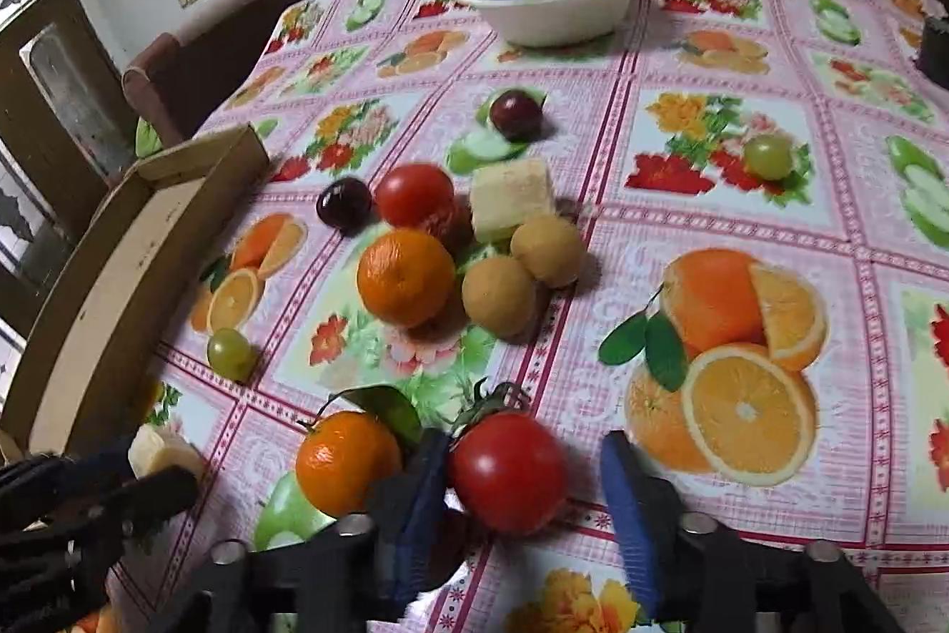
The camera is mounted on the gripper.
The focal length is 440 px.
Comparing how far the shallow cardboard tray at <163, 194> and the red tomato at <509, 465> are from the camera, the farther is the shallow cardboard tray.
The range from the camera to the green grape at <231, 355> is 16.2 centimeters.
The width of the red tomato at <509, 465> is 3.2 centimeters.
